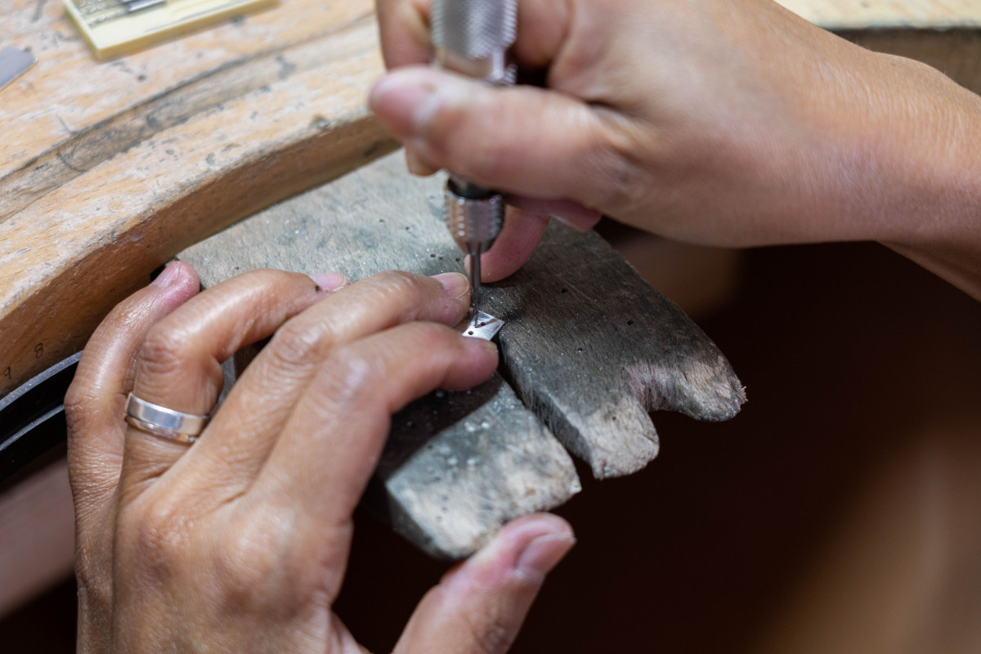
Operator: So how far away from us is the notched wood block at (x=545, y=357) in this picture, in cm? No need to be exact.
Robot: 26 centimetres from the camera.
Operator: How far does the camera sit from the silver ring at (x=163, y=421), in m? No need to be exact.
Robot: Estimated at 0.25 metres.
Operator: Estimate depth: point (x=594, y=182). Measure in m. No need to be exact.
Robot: Estimated at 0.22 metres.
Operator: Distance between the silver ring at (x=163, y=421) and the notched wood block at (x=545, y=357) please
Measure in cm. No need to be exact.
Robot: I get 10 centimetres.
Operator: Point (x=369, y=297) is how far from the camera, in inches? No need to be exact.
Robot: That's 10 inches.
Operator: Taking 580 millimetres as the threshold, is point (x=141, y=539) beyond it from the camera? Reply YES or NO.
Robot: NO
